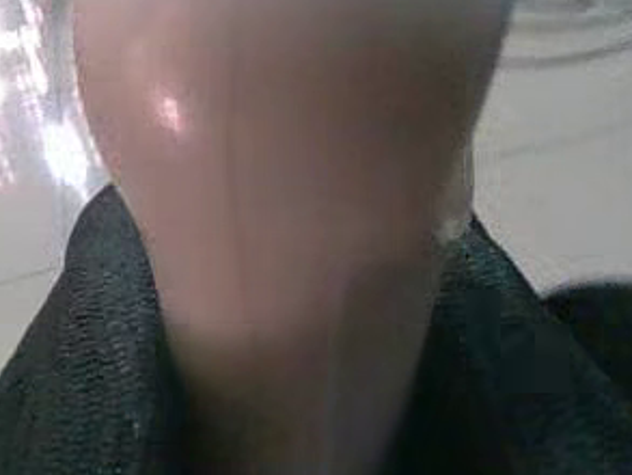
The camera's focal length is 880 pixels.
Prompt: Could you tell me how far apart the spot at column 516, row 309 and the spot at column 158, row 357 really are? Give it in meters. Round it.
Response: ~0.03 m

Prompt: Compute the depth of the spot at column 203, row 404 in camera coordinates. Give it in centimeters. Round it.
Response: It's 6 cm away.

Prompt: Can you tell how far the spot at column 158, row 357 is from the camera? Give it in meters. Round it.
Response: Close to 0.06 m.

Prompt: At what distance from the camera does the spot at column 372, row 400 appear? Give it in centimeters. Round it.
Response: About 6 cm.

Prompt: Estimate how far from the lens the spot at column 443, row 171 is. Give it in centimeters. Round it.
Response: It's 6 cm away.

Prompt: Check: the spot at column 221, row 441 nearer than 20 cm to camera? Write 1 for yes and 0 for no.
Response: 1

